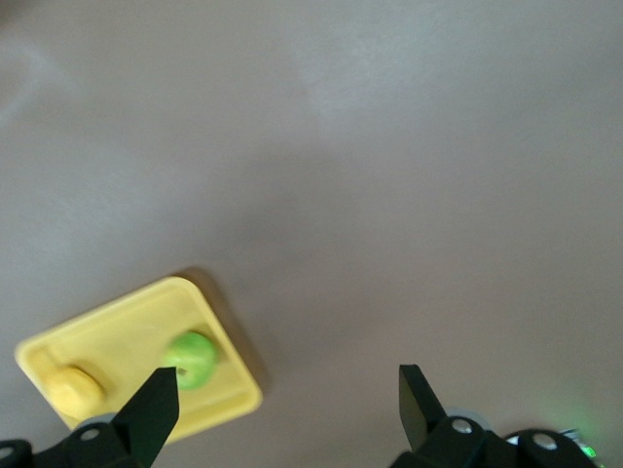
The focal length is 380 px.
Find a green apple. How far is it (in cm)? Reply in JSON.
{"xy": [191, 353], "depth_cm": 55.0}
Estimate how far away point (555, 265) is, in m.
0.57
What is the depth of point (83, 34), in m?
0.48
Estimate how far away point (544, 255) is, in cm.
56.4
